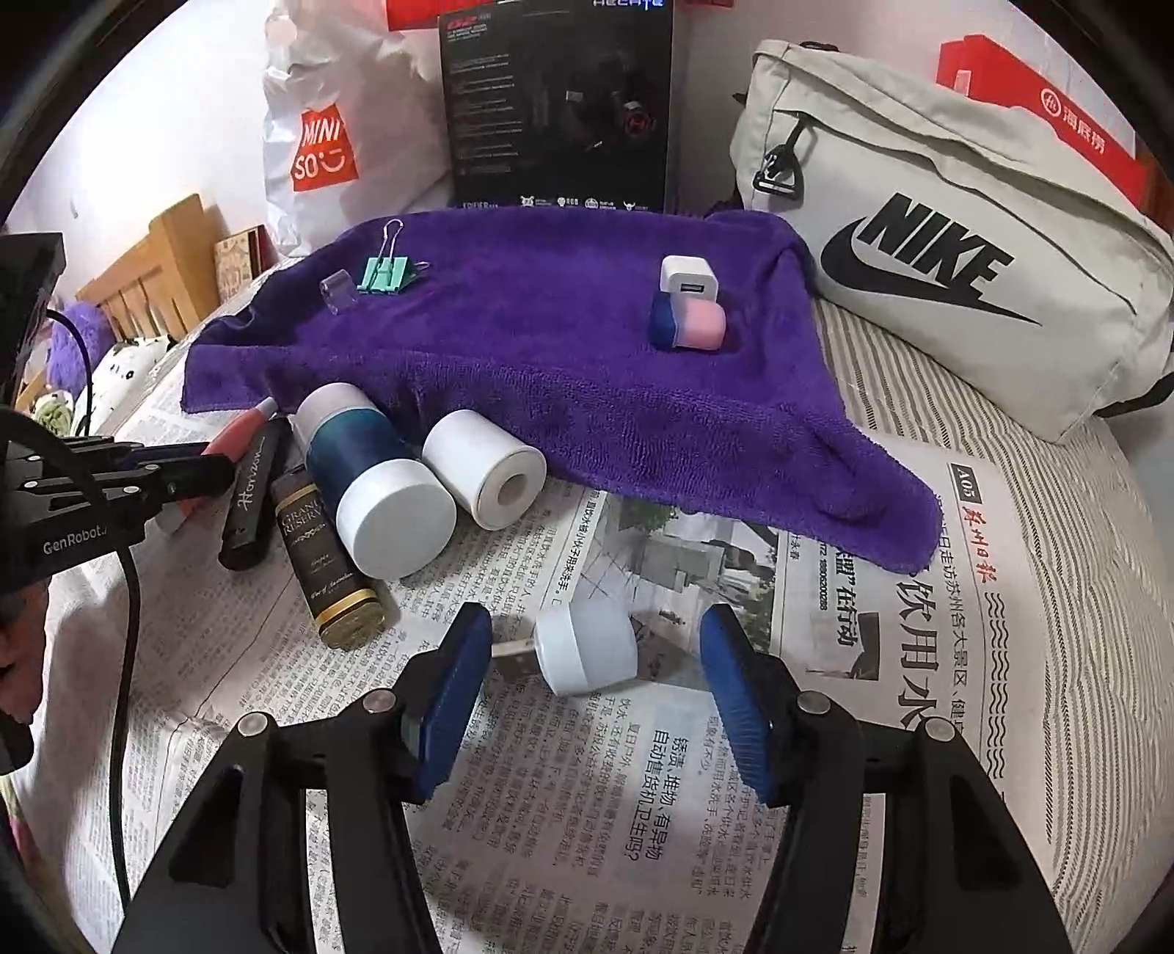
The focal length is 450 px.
The maximum extent of the white roll at [495, 475] is roughly 4 centimeters.
Taking depth into account, the white charger at [690, 276] and the white roll at [495, 475] are 16 centimeters apart.
In this image, the depth of the white charger at [690, 276] is roughly 21 centimeters.
